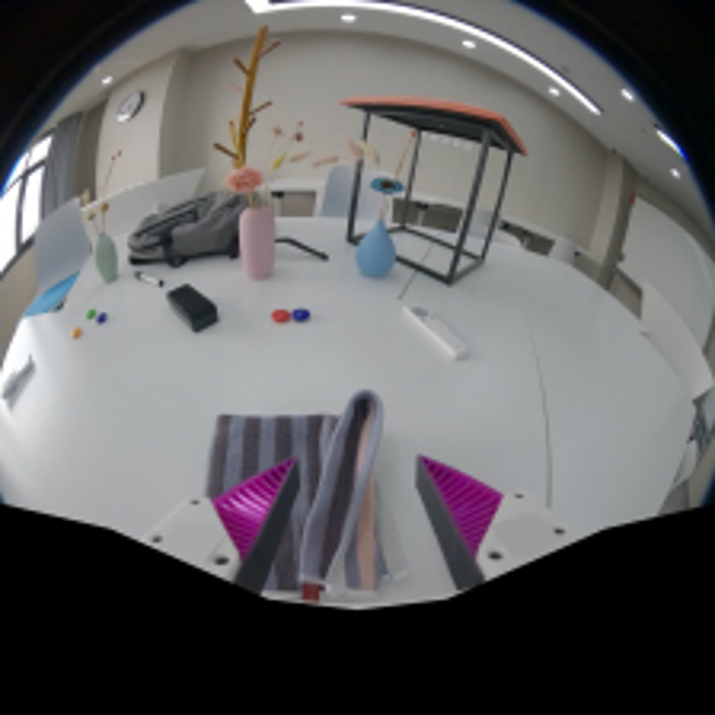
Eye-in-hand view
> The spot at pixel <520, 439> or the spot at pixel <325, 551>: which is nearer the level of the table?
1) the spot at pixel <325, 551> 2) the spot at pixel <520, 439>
2
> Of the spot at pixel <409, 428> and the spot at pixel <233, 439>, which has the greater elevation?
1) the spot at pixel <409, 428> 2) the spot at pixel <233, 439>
2
